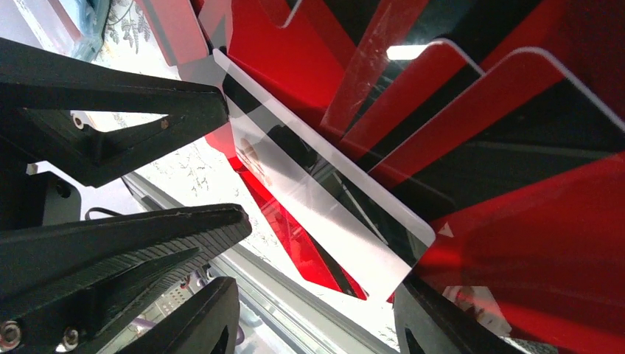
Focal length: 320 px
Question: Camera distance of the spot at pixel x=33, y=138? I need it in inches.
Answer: 4.1 inches

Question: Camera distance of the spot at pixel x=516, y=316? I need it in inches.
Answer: 2.7 inches

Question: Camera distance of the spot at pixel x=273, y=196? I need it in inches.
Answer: 5.5 inches

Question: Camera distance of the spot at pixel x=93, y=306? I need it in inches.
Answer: 4.0 inches

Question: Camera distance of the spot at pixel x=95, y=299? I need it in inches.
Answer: 4.0 inches

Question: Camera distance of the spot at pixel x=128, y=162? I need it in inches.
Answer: 5.0 inches

